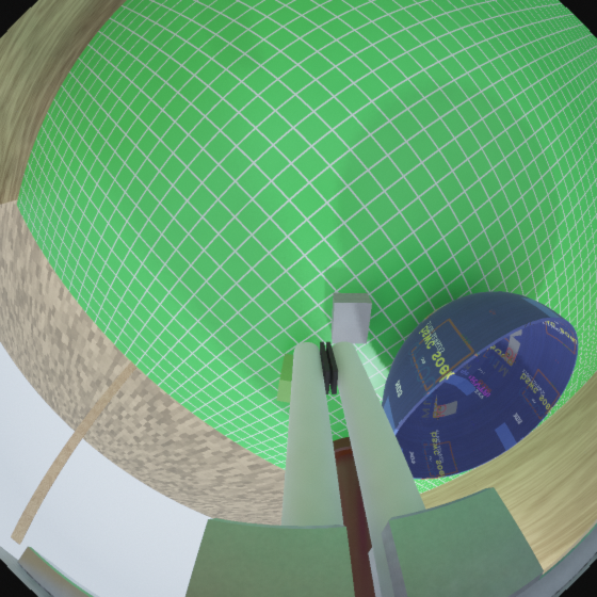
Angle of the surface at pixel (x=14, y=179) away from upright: 0 degrees
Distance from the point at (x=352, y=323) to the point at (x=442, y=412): 18.7 centimeters
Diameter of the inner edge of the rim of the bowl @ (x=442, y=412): 20.0 centimeters
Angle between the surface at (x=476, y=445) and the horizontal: 85 degrees
